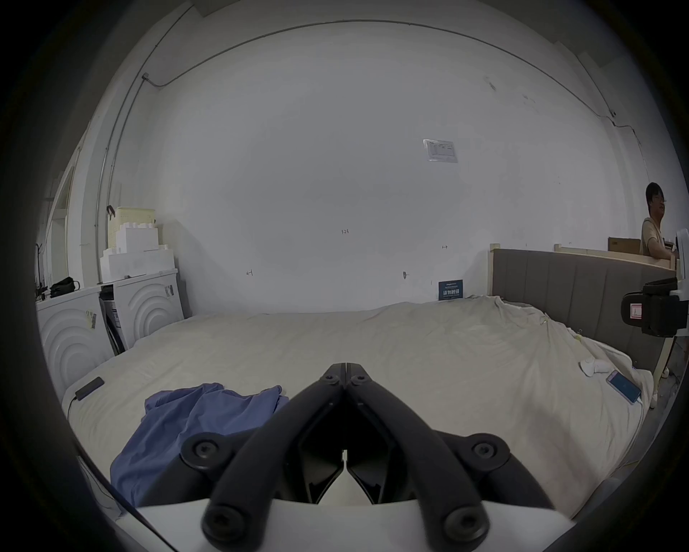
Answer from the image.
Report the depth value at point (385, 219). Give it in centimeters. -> About 113.5 centimeters
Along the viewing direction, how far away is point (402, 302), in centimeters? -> About 117.7 centimeters
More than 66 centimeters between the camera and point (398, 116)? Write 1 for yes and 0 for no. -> 1
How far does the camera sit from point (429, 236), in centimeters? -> About 113.7 centimeters
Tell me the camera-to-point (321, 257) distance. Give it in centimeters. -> About 118.0 centimeters
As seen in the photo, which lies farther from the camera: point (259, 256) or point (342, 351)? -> Point (259, 256)
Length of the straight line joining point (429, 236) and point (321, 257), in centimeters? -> About 65.4 centimeters
